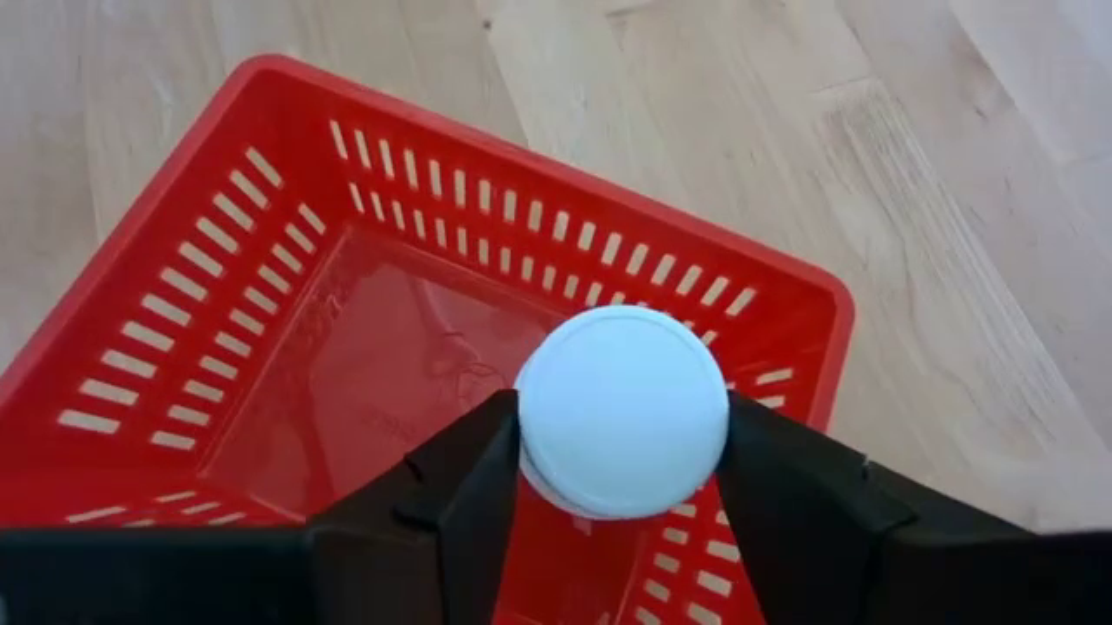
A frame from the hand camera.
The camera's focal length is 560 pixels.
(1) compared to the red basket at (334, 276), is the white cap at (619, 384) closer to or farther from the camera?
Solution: Closer.
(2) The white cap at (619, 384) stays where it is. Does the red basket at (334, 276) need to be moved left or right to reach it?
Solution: Right.
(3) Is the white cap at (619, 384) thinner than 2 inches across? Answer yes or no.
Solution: Yes.
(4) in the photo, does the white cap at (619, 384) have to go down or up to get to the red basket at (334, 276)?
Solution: Up.
